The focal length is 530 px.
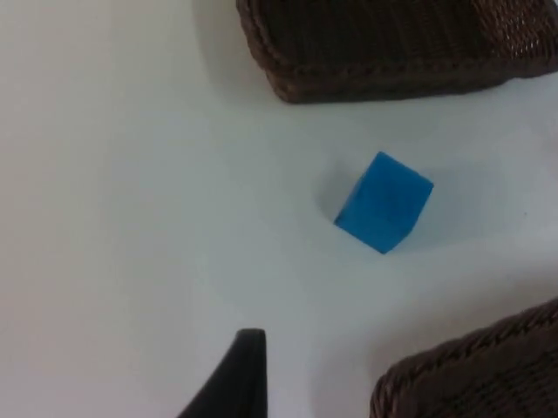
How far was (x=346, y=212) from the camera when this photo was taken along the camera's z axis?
415 mm

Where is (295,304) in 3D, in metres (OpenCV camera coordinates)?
(0.010, 0.065, 0.403)

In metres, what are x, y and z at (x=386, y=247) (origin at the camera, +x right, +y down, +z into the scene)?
(0.083, 0.023, 0.423)

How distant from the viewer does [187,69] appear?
1.539ft

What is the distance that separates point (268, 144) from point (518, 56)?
0.836 feet

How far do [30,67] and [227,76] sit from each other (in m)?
0.16

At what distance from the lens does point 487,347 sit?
14.03 inches

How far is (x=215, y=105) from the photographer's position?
1.507ft

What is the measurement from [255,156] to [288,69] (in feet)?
0.27

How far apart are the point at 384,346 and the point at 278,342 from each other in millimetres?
81

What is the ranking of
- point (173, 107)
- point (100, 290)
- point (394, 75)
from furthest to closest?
point (173, 107) → point (394, 75) → point (100, 290)

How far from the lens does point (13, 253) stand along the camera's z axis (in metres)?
0.38

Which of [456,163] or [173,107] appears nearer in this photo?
[173,107]

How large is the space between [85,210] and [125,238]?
37 mm

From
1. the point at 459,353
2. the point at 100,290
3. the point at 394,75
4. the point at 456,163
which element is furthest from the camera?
the point at 456,163

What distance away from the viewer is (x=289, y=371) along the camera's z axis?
1.254ft

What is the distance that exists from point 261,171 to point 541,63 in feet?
0.86

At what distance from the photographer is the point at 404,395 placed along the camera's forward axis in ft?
1.09

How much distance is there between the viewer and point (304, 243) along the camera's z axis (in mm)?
424

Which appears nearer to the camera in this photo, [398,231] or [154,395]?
[154,395]

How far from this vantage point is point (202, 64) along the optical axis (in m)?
0.47

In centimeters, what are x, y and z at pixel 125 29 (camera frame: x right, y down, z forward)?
(-13.7, -16.6, 47.3)
